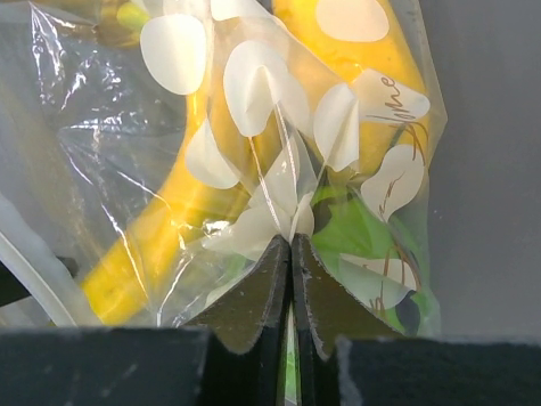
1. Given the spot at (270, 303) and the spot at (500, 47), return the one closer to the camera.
The spot at (270, 303).
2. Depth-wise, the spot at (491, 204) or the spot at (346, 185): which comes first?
The spot at (346, 185).
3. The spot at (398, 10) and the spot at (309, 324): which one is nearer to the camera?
The spot at (309, 324).
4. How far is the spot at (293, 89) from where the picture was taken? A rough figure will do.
147 millimetres.
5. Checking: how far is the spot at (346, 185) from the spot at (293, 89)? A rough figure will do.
37 millimetres.
